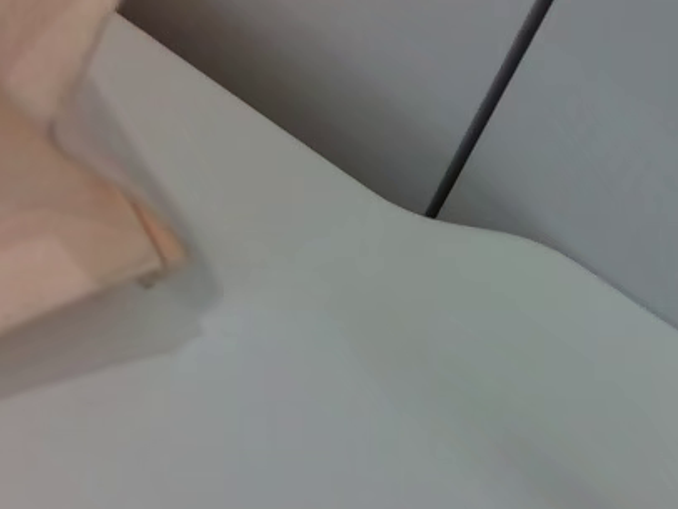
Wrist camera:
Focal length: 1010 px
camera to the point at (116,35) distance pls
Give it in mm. around 330 millimeters
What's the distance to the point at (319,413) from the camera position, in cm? around 26.5 centimeters
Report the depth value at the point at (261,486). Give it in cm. around 24.9 centimeters
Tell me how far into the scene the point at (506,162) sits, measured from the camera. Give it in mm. around 314 millimeters
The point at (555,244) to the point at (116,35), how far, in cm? around 15.6 centimeters
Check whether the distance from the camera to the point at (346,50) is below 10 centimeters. no
